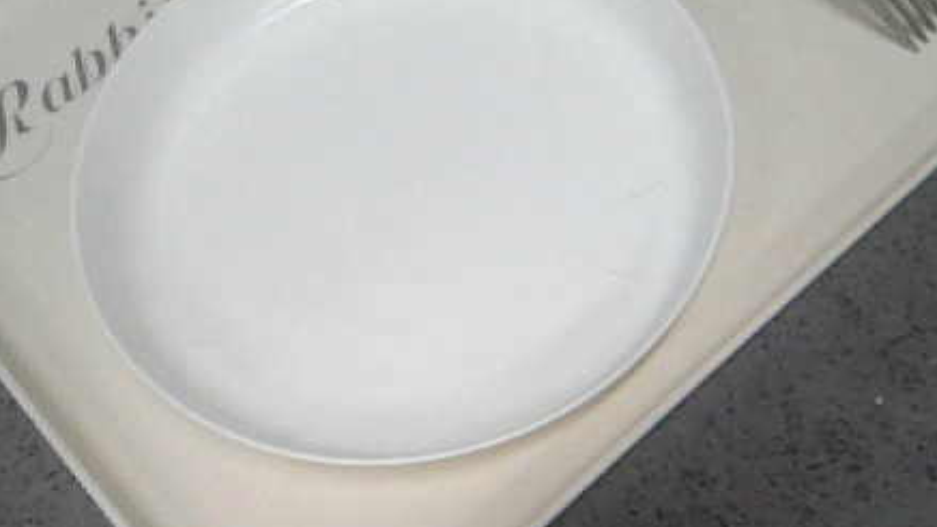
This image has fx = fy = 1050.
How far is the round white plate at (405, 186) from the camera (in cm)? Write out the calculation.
Real size ~ 18.3 cm
Edge pixels: (74, 201), (727, 201)
Size in pixels = 727 - 74 = 653 px
Depth = focal length * real size / size in pixels = 1050 * 18.3 / 653 = 29.4 cm
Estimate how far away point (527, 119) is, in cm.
31.8
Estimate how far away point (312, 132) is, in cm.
32.3
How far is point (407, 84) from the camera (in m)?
0.327
